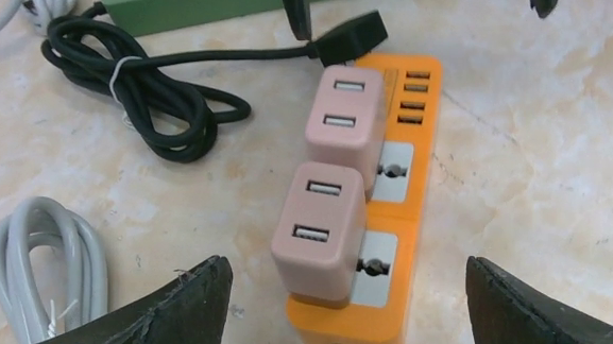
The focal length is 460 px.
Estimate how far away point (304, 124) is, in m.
0.277
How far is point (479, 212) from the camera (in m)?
0.234
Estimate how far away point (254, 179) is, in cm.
26.1
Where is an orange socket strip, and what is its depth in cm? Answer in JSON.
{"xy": [362, 327], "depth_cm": 18.1}
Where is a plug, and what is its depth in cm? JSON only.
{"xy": [318, 236], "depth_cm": 15.4}
